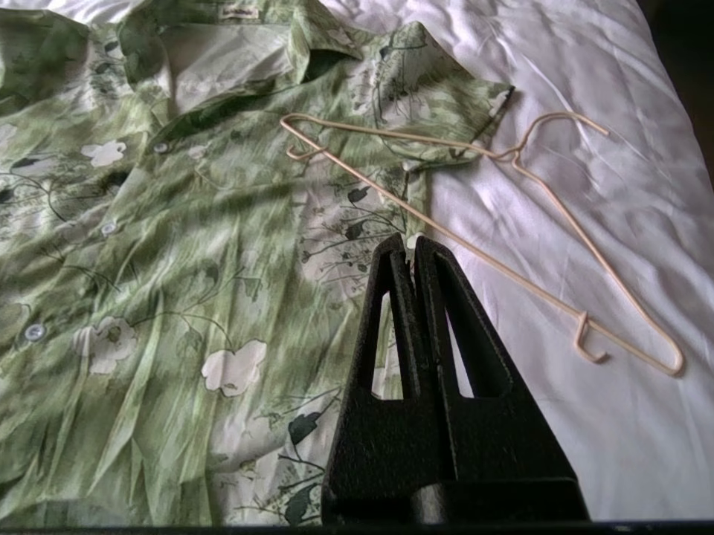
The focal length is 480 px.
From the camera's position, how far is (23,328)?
0.352 meters

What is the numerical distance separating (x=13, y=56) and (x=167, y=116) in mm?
207

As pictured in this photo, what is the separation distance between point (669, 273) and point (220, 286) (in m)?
0.355

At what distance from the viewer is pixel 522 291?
359mm

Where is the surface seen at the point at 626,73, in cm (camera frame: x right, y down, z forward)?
(31.2, -22.5, 53.7)

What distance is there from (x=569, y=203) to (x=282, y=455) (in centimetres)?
31.4

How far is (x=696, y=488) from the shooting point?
27.5cm

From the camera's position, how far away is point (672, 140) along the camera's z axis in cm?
47.7

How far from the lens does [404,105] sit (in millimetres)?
498

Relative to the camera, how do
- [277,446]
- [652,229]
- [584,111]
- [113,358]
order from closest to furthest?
[277,446] < [113,358] < [652,229] < [584,111]

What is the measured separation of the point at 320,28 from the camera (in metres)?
0.554

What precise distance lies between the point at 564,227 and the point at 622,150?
138mm

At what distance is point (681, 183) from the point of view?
440 millimetres

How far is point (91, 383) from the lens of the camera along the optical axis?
0.330 metres

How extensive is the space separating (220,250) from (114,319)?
0.092 metres

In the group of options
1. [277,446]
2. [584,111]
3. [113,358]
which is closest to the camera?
[277,446]

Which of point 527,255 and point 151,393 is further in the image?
point 527,255

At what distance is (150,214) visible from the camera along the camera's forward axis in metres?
0.428

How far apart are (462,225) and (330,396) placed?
0.184 metres

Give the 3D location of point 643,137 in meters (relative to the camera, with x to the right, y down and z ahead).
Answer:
(0.293, -0.133, 0.473)

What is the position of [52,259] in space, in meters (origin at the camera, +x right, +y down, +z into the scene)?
(-0.246, -0.006, 0.395)

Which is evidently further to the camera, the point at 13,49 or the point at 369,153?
the point at 13,49
